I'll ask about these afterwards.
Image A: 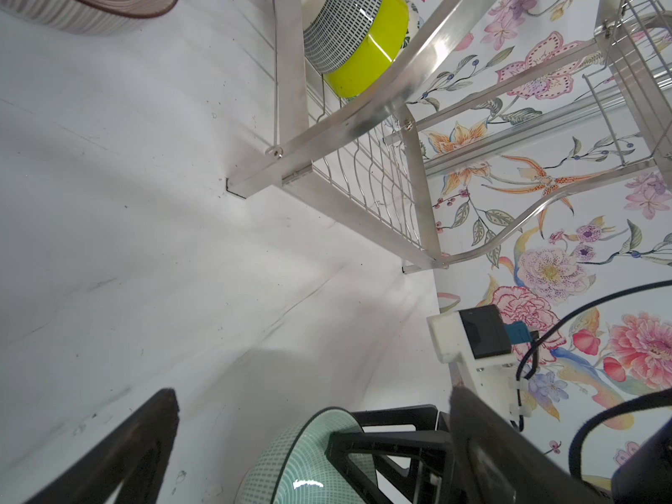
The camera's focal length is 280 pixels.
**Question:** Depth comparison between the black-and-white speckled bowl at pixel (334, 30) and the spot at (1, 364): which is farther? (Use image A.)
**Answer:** The black-and-white speckled bowl at pixel (334, 30)

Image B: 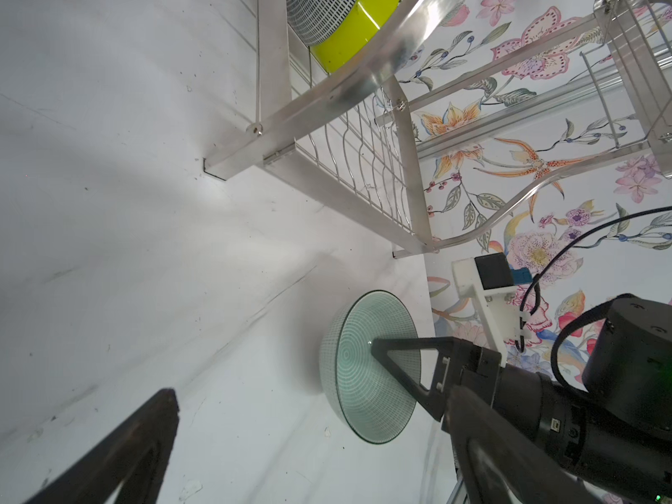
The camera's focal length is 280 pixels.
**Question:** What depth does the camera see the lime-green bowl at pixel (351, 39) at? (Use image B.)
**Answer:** 0.276 meters

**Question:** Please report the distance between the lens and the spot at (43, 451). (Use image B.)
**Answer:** 0.106 meters

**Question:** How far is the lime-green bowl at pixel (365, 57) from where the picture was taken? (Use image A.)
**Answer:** 0.290 meters

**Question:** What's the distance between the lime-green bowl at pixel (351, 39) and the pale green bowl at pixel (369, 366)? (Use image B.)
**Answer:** 0.305 meters

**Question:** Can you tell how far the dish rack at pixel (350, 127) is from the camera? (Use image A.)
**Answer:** 0.169 meters

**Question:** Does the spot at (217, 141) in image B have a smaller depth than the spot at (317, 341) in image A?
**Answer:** Yes

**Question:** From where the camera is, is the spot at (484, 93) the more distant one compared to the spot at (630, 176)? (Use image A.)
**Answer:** Yes

